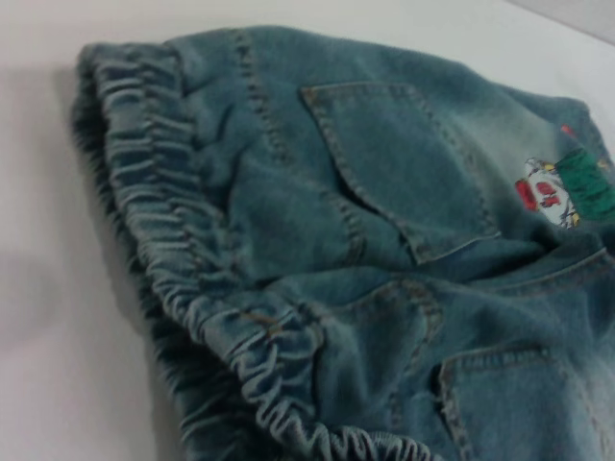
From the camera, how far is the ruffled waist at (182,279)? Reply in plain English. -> Depth: 8.3 inches.
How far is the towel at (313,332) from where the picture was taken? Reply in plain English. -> I can't see the towel here.
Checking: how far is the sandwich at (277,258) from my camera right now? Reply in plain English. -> I can't find the sandwich in this picture.
